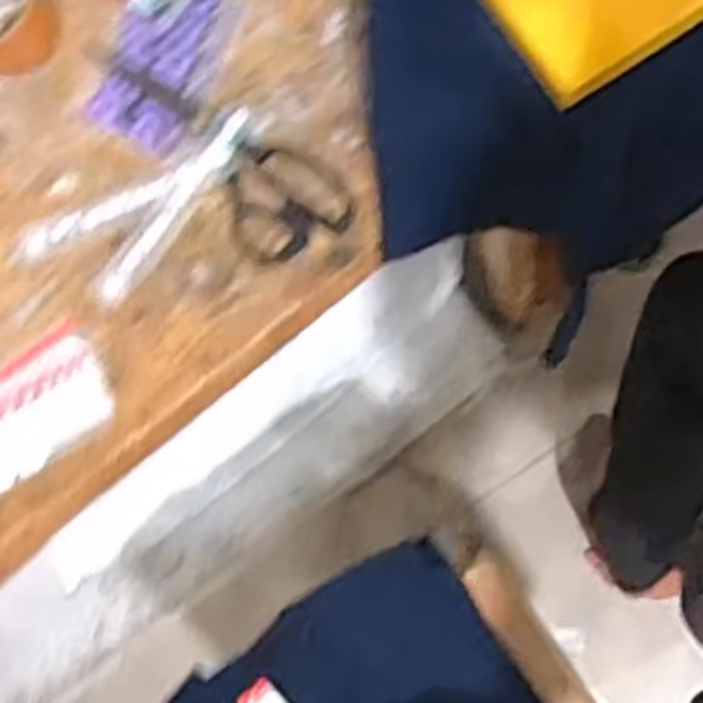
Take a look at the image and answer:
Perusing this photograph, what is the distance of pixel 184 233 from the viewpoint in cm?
77.3

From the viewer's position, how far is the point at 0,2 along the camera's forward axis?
808 millimetres

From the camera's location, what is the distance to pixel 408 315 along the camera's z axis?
4.469ft

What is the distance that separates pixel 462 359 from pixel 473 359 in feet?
0.052

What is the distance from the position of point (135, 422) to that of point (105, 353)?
51 millimetres

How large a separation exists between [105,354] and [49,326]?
44mm

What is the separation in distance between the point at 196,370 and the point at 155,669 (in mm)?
804

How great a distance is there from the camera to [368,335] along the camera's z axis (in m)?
1.355

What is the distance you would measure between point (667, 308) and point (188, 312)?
42.3 cm

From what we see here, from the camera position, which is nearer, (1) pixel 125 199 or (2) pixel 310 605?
(1) pixel 125 199

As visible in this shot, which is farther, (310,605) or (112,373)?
(310,605)

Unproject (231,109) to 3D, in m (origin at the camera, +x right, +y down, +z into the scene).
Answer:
(-0.081, -0.169, 0.782)

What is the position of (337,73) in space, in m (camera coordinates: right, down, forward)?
(-0.008, -0.197, 0.783)

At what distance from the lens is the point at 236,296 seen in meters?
0.758

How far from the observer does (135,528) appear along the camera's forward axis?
4.577 feet

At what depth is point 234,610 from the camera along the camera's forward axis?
1.441 m

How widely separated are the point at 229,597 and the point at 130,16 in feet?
2.793

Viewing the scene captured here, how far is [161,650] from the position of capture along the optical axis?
4.697 ft

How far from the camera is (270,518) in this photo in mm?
1421

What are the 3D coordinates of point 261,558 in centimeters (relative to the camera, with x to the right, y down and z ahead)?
(-11.2, 26.7, 143.3)
